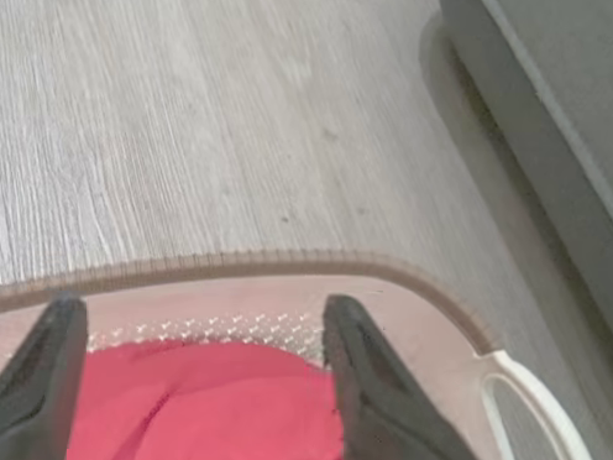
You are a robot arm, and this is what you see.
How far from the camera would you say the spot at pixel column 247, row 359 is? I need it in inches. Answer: 12.8in
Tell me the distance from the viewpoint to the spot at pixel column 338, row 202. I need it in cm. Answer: 49.5cm
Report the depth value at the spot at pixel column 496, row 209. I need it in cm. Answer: 53.8cm
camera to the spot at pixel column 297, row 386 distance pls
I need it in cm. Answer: 32.3cm
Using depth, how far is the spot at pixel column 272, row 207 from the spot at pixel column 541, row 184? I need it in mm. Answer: 199mm
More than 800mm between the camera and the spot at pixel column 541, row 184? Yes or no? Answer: no
